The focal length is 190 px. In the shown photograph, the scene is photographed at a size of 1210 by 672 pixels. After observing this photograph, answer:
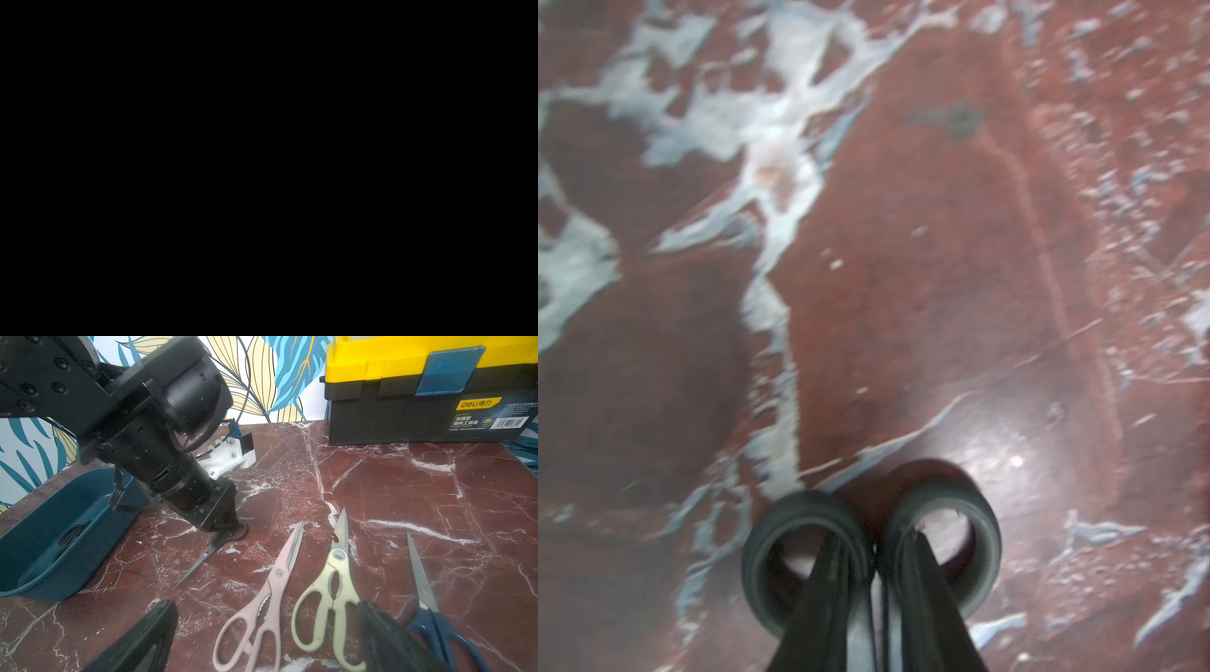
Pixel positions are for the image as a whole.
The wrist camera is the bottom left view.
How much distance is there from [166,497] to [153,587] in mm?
153

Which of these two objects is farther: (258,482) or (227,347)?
(227,347)

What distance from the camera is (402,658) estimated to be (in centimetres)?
6.5

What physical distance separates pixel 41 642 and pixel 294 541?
37.2 centimetres

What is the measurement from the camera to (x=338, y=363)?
1.051 feet

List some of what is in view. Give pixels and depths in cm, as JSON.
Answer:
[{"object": "long scissors", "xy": [425, 592], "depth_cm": 21.7}, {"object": "pinkish shears", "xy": [271, 592], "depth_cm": 24.4}, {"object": "small scissors", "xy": [217, 544], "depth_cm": 31.3}]

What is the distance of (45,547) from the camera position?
35.6 cm

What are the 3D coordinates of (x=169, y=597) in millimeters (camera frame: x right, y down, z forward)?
(-134, 127, 269)

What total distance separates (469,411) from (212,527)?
0.471 m

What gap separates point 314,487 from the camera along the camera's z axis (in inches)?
14.31

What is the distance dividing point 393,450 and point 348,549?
0.253 meters

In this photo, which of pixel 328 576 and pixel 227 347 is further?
pixel 227 347

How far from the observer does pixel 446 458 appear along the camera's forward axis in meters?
0.355

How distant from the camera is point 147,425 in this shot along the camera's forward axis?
0.556 ft

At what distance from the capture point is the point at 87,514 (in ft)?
1.360

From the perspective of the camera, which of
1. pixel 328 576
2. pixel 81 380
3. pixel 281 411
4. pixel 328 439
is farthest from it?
pixel 281 411

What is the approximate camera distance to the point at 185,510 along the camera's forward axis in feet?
0.766

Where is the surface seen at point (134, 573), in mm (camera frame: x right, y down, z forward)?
(-209, 109, 304)
